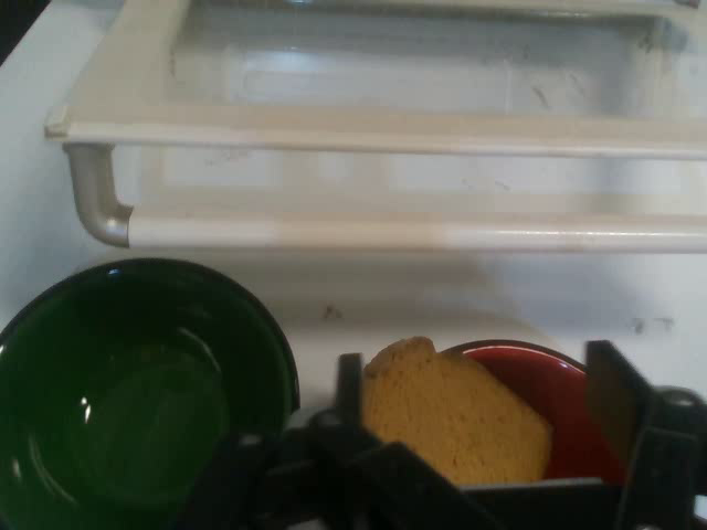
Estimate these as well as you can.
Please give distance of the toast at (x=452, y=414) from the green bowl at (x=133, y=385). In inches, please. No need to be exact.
Around 7 inches, point to point.
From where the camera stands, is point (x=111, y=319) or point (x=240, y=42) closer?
I'd say point (x=111, y=319).
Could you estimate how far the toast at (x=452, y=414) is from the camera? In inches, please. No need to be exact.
13 inches or so.
